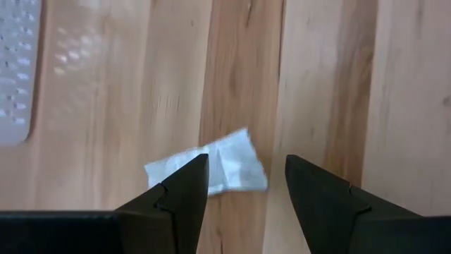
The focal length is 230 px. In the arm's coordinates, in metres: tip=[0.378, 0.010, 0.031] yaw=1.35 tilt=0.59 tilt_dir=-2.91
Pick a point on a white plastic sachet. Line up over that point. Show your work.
White plastic sachet: at (237, 173)
Where the gripper would land: (253, 168)
Error right in the picture ≈ -0.009 m
Error up in the picture ≈ -0.003 m
Picture right, in the arm's axes = (cos(yaw), sin(yaw)) = (cos(1.35), sin(1.35)) = (0.219, 0.976)
Picture up, in the arm's axes = (-sin(yaw), cos(yaw)) = (-0.976, 0.219)
Move = error right * picture right + error up * picture up = -0.009 * (0.219, 0.976) + (-0.003) * (-0.976, 0.219) = (0.001, -0.009) m
New position = tip + move = (0.378, 0.010) + (0.001, -0.009) = (0.379, 0.001) m
Length of the move = sqrt(0.001^2 + (-0.009)^2) = 0.009 m
Already lined up (within 0.02 m)? 0.009 < 0.02, so yes
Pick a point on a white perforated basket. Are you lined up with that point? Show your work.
White perforated basket: at (19, 10)
Where the gripper would land: (253, 168)
Error right in the picture ≈ -0.161 m
Error up in the picture ≈ 0.111 m
Picture right, in the arm's axes = (cos(yaw), sin(yaw)) = (cos(1.35), sin(1.35)) = (0.219, 0.976)
Picture up, in the arm's axes = (-sin(yaw), cos(yaw)) = (-0.976, 0.219)
Move = error right * picture right + error up * picture up = -0.161 * (0.219, 0.976) + 0.111 * (-0.976, 0.219) = (-0.144, -0.133) m
New position = tip + move = (0.378, 0.010) + (-0.144, -0.133) = (0.234, -0.123) m
Length of the move = sqrt((-0.144)^2 + (-0.133)^2) = 0.196 m
Lined up (within 0.02 m)? 0.196 >= 0.02, so no
